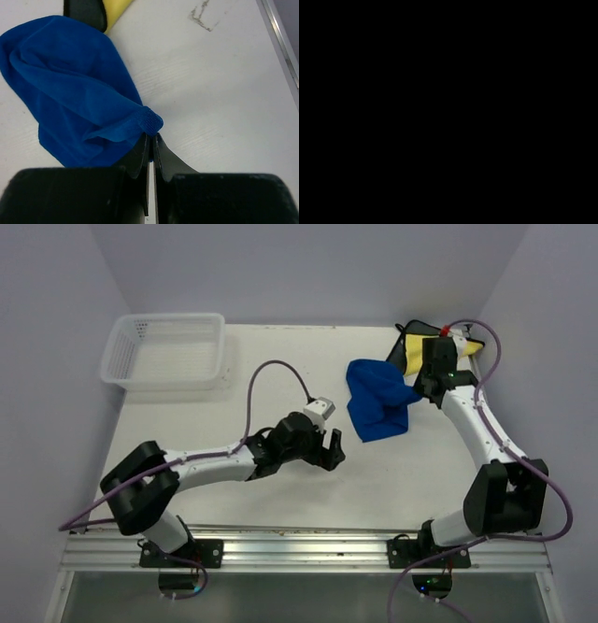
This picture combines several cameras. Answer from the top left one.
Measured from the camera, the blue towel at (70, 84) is 25 centimeters away.
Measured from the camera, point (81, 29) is 26 centimeters away.
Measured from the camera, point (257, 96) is 30 centimeters away.
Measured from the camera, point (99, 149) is 28 centimeters away.
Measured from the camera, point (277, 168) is 31 centimeters away.
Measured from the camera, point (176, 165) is 8 centimeters away.
